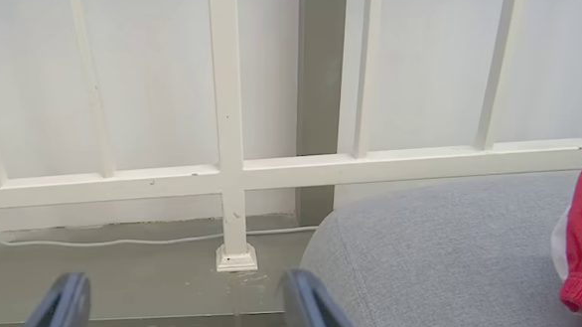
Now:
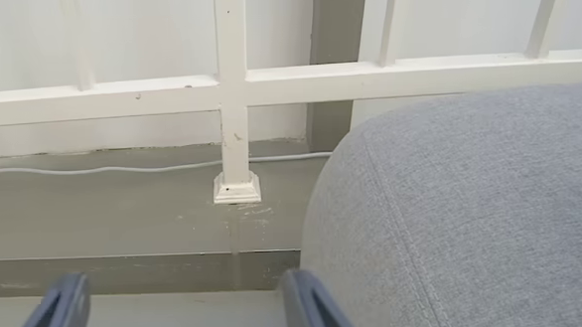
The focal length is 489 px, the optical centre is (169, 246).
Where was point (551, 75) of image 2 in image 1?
[496, 164]
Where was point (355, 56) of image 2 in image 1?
[334, 149]
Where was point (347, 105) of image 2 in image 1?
[329, 189]
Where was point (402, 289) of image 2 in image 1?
out of view
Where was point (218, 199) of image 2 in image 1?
[220, 267]
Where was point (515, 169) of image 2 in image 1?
[443, 248]
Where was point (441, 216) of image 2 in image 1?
[391, 282]
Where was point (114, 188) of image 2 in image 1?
[128, 258]
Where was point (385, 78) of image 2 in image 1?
[359, 167]
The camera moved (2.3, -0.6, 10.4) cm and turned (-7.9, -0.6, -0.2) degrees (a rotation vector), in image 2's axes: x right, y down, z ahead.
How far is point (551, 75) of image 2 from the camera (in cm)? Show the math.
In image 1: (496, 164)
Lens distortion: too large to triangulate
Depth by eye ~ 59.6 cm
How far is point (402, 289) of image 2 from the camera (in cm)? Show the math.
In image 1: out of view, so can't triangulate
Depth by eye ~ 25.9 cm
